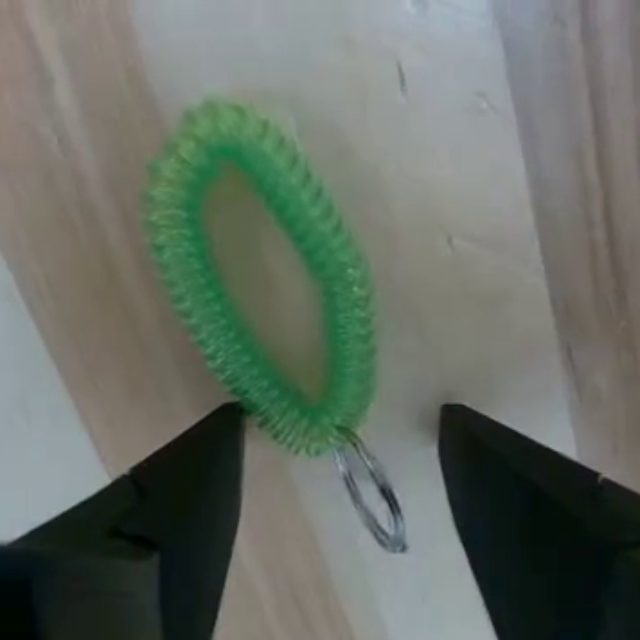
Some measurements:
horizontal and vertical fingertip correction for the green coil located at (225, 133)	Left 21 mm, then up 52 mm.
